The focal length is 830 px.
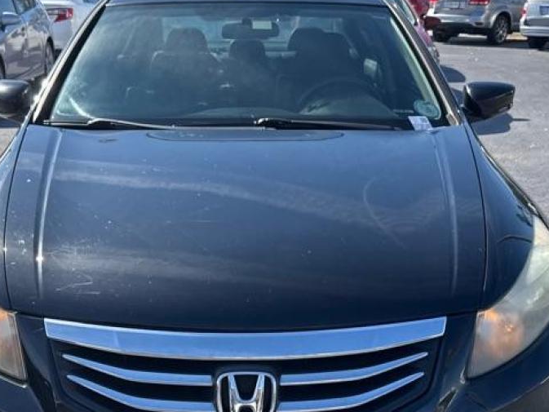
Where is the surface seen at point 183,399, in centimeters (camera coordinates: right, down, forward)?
(-22, 47, 197)

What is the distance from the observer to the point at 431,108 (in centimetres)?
339

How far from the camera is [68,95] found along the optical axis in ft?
11.0

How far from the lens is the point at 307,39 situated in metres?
3.75

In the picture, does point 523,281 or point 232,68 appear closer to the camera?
point 523,281

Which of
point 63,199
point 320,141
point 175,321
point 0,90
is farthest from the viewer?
point 0,90

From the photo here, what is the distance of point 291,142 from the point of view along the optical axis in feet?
9.82

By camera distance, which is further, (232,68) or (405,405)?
(232,68)

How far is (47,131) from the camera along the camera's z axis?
9.98 ft

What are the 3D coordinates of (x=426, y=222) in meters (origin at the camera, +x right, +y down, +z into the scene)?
(0.44, 0.05, 2.42)

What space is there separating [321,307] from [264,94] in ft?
5.12

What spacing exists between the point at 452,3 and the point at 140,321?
20.6 metres

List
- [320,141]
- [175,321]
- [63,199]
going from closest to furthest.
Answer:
1. [175,321]
2. [63,199]
3. [320,141]

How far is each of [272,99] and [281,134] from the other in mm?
359

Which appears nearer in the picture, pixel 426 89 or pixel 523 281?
pixel 523 281

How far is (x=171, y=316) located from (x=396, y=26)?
2.35m

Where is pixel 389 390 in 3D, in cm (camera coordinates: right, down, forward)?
(28, 46, 203)

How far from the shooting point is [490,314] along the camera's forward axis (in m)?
2.16

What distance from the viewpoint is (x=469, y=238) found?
2.36m

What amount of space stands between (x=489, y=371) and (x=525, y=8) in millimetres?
19698

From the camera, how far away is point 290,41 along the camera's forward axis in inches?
147

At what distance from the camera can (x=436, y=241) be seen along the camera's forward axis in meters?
2.32

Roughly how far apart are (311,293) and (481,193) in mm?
820
